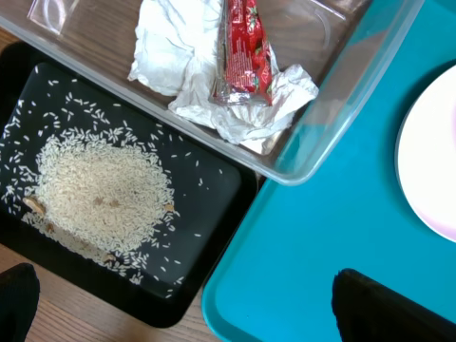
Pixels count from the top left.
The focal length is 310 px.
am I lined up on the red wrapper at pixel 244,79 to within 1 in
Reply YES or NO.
NO
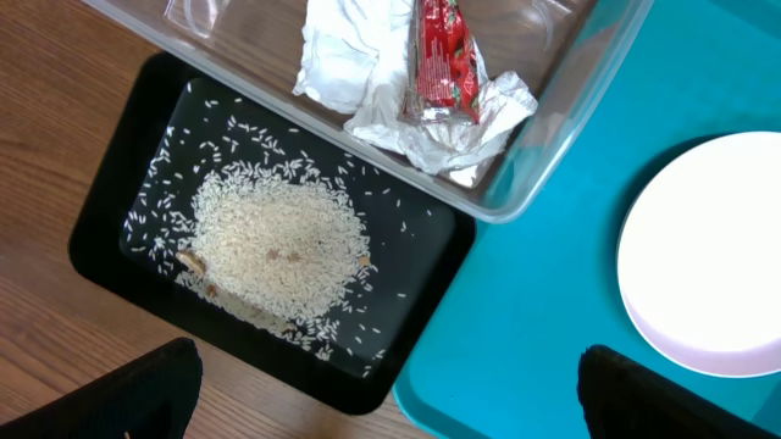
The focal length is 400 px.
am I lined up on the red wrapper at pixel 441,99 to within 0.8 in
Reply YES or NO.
NO
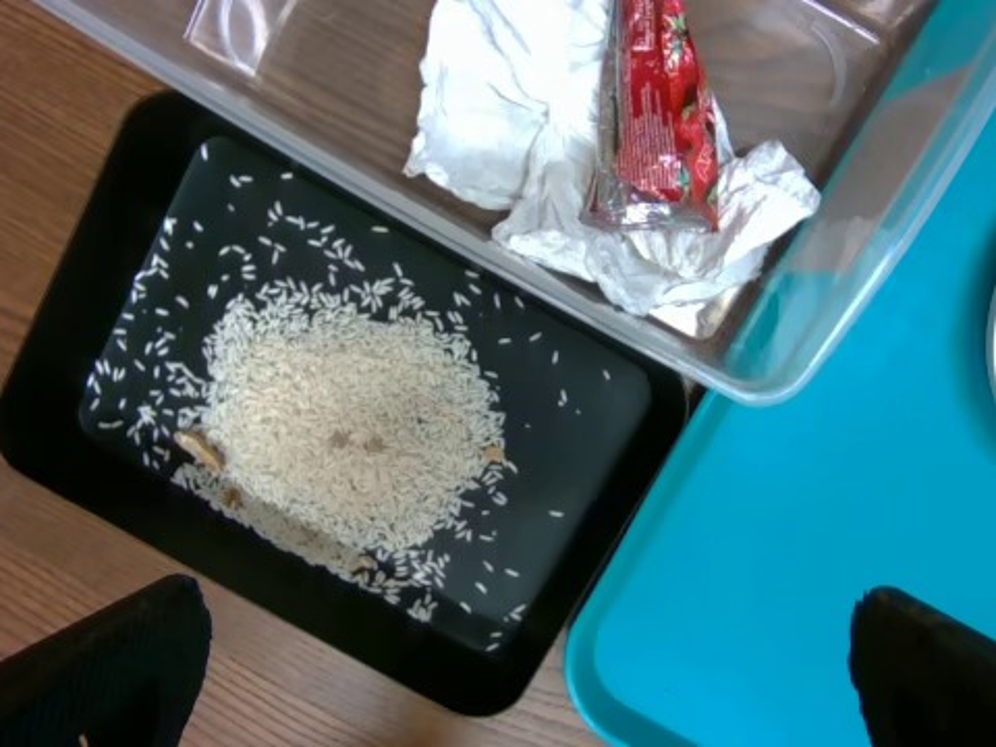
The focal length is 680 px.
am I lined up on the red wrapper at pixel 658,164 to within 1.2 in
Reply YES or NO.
NO
